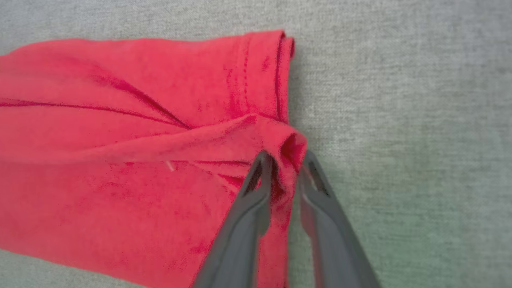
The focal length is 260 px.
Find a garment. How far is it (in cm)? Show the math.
Location: (105, 133)
Endpoints: (123, 40), (123, 279)
Size in the image = 279 - 40 = 239 px
Actual size: about 12.6 cm
Distance = focal length * actual size / size in the image = 260 * 12.6 / 239 = 13.7 cm
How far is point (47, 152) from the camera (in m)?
0.143
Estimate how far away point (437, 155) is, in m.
0.102
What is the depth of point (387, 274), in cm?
10.4
